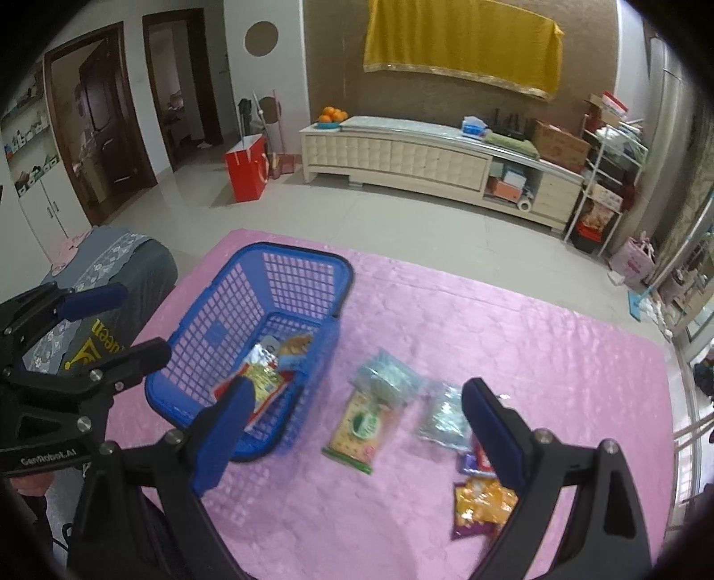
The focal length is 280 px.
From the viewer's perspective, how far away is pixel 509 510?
22.2 centimetres

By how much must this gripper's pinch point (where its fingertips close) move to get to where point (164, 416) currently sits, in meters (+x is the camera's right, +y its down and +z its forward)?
(-0.192, 0.076, 0.075)

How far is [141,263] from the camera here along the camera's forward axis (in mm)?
603

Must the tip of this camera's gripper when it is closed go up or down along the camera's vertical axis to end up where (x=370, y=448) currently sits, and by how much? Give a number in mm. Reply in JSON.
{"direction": "down", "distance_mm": 139}

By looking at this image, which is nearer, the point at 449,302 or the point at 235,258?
the point at 235,258

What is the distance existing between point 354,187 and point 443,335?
144.7 cm

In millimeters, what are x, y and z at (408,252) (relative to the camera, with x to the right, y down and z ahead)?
(230, -232, 1217)

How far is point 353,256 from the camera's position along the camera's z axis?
536 mm

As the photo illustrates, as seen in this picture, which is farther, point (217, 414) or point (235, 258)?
point (235, 258)

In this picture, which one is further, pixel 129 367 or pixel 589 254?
pixel 589 254

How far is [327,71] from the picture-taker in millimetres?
1337

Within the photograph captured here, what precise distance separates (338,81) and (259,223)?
1.131 m

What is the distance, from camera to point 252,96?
1514 mm

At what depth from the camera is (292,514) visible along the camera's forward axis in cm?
24.9

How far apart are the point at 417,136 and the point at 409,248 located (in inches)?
25.57

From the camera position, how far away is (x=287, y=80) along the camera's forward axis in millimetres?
1394

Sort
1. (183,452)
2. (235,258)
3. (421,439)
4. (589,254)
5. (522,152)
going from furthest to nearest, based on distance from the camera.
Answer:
(589,254) → (522,152) → (235,258) → (421,439) → (183,452)

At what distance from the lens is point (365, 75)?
51.45 inches

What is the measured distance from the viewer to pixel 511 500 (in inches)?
9.12

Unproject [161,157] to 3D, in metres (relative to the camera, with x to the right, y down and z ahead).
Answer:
(-2.055, -1.528, 1.999)

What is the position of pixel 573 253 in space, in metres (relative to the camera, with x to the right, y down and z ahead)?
(1.290, -0.299, 1.239)

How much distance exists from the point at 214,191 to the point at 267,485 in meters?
2.065

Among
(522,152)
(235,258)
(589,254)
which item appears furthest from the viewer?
(589,254)

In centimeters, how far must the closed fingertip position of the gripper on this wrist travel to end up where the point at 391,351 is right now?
27.6

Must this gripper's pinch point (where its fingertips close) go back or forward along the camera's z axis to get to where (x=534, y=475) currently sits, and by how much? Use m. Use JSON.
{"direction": "back", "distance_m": 0.077}

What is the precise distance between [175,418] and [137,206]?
2639mm

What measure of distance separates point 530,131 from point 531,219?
0.571m
